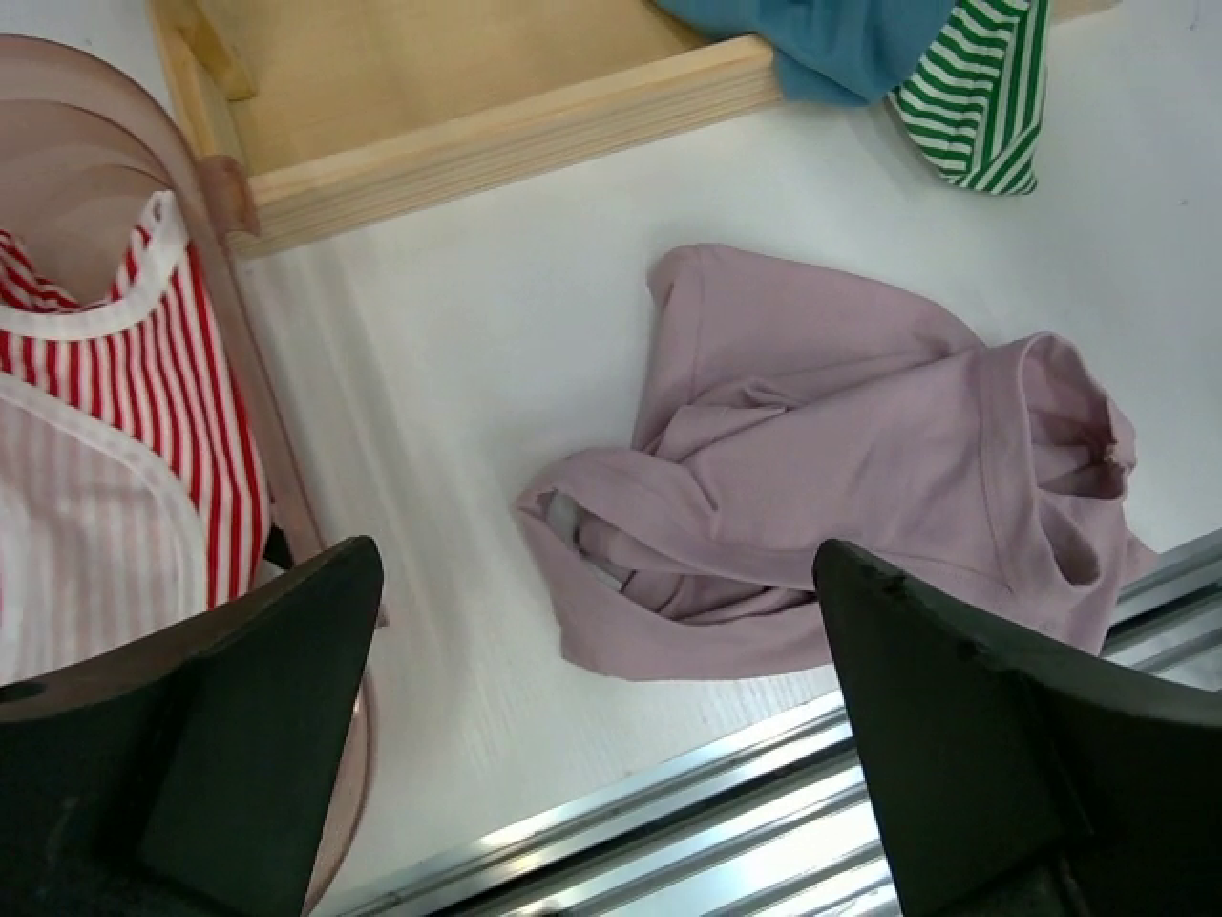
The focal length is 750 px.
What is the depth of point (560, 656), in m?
0.399
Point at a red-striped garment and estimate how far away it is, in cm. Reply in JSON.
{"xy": [134, 358], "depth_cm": 34.5}
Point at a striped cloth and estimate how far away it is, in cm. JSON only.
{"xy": [969, 106], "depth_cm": 41.8}
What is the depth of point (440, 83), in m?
0.444
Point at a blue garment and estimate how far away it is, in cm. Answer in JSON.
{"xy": [846, 52], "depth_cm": 39.3}
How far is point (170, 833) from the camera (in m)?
0.078
